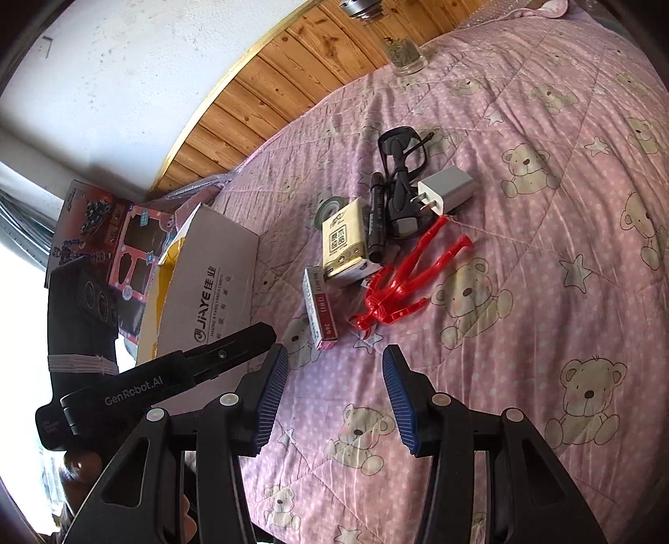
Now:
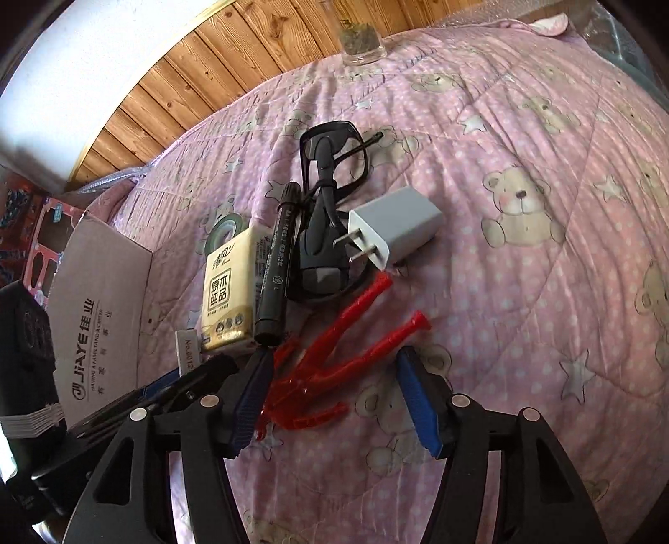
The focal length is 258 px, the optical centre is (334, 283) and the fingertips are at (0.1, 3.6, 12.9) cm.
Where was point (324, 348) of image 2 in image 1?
[409, 265]
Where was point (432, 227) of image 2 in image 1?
[470, 188]
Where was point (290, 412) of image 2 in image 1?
[389, 309]
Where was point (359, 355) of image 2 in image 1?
[431, 266]
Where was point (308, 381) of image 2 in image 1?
[400, 285]
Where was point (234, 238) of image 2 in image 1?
[344, 208]
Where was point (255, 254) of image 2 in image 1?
[362, 214]
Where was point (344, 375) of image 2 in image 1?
[423, 278]
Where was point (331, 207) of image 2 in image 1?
[406, 183]
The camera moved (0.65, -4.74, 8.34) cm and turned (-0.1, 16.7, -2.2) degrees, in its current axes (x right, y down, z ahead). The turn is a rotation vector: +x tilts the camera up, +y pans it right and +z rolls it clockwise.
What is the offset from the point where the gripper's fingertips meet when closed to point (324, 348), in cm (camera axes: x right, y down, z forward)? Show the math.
In image 1: (409, 265)
Lens distortion: small
With the camera's turn undone = (409, 265) rotated by (0.1, -16.7, 2.2) degrees = (332, 267)
Parallax in y = 267 - 348 = -81 px
Pixels from centre = 267 - 283 = -16 px
Depth = (focal length * move down - pixels from centre * move ahead) / parallax = (258 * (-4.74) - (-16) * 8.34) / (-81) = (-1222.92 - (-133.44)) / (-81) = -1089.48 / (-81) = 13.5 cm
Right of the camera = (x - centre x) * depth / focal length = (324 - 334) * 13.5 / 258 = -0.5 cm
Down from the camera = (y - centre y) * depth / focal length = (348 - 283) * 13.5 / 258 = 3.4 cm
From the fingertips = (right, down, depth) - fingertips = (-0.5, 3.4, 13.5) - (0.1, 3.6, 12.9) = (-0.6, -0.2, 0.6) cm
Between the fingers? maybe
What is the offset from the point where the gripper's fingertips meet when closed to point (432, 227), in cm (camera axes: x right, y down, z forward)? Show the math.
In image 1: (470, 188)
Lens distortion: too large to triangulate
Depth ~ 12.5 cm
Right of the camera ~ 5.1 cm
Down from the camera ~ -2.9 cm
From the fingertips = (right, down, depth) - fingertips = (5.1, -2.9, 12.5) - (0.1, 3.6, 12.9) = (5.0, -6.5, -0.4) cm
Between the fingers? no
